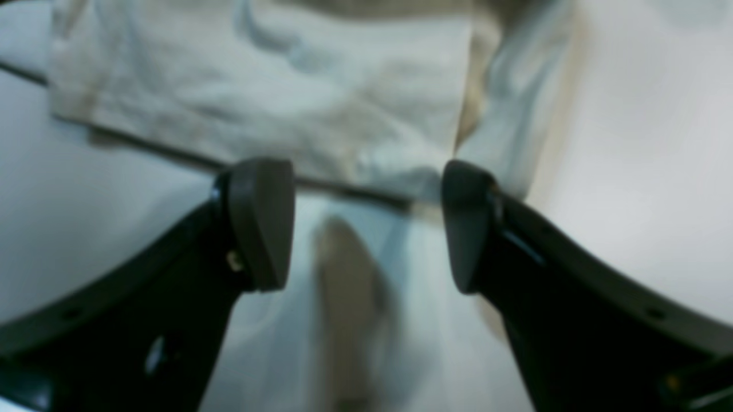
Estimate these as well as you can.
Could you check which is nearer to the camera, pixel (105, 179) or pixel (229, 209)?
pixel (229, 209)
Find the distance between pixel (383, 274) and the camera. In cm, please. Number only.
12.7
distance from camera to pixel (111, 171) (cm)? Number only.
13.8
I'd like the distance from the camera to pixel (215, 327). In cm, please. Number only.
7.9
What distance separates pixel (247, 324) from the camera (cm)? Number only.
12.8
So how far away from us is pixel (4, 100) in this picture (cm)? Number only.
14.4
